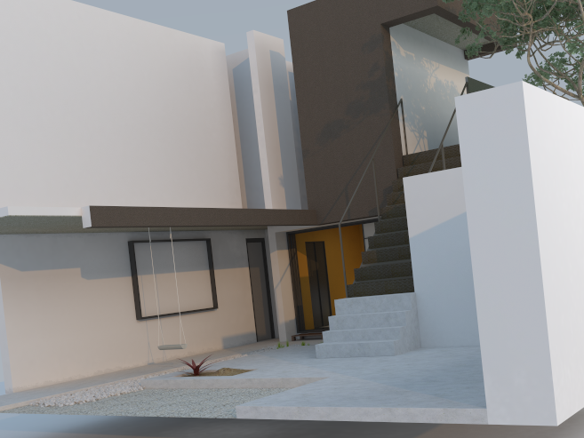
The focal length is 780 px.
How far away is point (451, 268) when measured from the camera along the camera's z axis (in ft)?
33.0

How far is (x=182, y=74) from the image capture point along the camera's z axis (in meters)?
14.3

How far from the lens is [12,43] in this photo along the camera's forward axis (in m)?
11.3

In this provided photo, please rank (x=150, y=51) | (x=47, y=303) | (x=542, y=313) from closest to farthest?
(x=542, y=313) < (x=47, y=303) < (x=150, y=51)

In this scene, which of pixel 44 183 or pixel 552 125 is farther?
pixel 44 183

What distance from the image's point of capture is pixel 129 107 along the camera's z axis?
43.0 feet

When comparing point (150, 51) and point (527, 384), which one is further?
point (150, 51)

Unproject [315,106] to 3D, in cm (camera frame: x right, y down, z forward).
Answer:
(39, -192, 1376)

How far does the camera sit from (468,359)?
8552mm

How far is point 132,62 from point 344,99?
3.59 m

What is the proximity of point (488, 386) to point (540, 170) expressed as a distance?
5.14 feet

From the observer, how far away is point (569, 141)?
6.31 metres

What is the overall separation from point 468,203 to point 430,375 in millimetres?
2504

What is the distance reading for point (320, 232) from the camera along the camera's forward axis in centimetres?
1591

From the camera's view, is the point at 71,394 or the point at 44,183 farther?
the point at 44,183

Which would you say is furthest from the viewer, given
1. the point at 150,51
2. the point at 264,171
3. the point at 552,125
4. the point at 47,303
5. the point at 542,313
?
the point at 264,171

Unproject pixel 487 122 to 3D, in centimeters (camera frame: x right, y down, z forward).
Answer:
(136, -67, 563)

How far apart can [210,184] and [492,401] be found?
31.6 ft

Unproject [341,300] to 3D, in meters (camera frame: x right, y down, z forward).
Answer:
(0.68, 1.12, 10.77)

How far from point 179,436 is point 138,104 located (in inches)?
236

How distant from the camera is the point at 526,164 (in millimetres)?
5473

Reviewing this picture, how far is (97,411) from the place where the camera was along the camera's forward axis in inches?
322

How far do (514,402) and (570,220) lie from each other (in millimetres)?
1509
